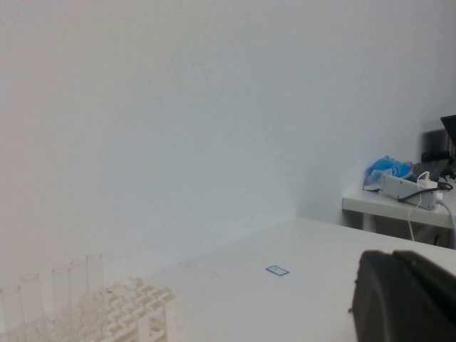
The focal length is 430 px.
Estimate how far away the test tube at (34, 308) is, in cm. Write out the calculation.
Physical size ≈ 1.3 cm
Edge pixels: (23, 310), (42, 307)
Apparent size = √((42 - 23)² + (310 - 307)²) = 19 px
Depth = focal length · physical size / apparent size = 430 · 1.3 / 19 = 29.4 cm
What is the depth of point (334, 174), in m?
0.788
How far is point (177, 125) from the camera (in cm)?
54.0
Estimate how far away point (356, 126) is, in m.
0.801
